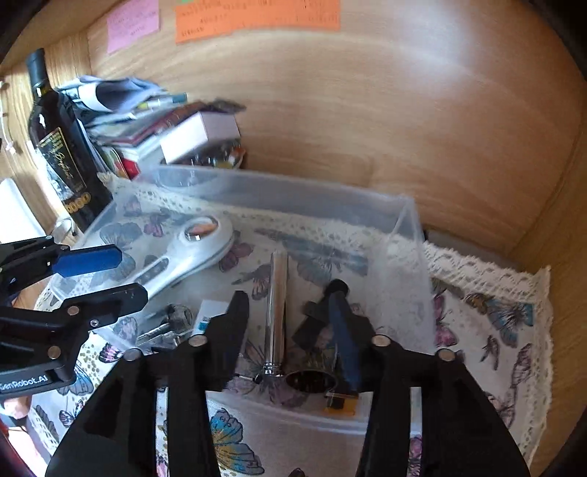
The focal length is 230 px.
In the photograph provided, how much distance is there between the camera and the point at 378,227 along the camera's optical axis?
0.201 metres

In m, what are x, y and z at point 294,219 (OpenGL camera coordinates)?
(0.006, 0.024, -0.226)

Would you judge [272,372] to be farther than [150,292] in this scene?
No

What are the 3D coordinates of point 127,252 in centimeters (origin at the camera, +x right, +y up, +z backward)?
(-17.8, -1.0, -20.5)

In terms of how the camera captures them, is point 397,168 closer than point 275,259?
No

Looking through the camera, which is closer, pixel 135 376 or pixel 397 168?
pixel 135 376

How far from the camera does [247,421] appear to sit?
0.392 feet

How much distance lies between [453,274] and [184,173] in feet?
0.978

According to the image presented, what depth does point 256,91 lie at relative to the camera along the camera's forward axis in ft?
0.720

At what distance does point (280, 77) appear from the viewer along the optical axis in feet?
0.654

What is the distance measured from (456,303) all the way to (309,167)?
23.1 cm

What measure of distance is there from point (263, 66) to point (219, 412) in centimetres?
32.3

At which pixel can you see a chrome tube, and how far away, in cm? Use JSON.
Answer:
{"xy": [276, 312], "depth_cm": 16.4}

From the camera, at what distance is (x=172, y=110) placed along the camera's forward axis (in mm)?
213

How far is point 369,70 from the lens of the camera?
0.533 ft

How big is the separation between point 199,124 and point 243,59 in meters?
0.095

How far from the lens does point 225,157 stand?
0.798ft

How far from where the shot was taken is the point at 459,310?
0.551 ft
